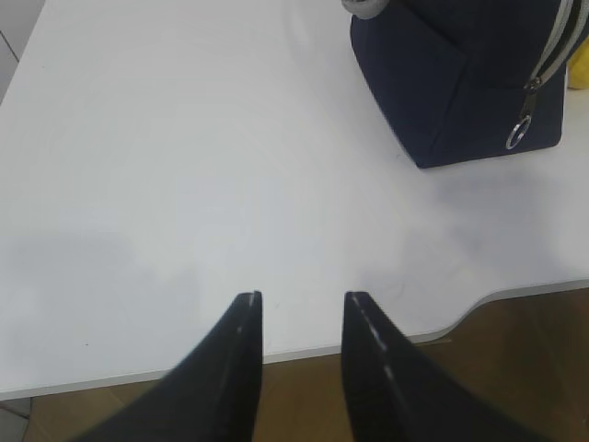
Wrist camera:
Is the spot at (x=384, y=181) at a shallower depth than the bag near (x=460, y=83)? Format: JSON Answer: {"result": false}
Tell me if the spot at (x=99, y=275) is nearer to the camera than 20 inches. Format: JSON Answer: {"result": true}
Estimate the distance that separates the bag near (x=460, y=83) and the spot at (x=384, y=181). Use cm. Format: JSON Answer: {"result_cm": 11.6}
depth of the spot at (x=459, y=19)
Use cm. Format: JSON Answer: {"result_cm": 31.8}
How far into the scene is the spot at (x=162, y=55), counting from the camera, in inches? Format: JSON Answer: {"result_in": 22.0}
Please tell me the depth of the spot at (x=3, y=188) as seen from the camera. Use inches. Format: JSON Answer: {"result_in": 17.2}
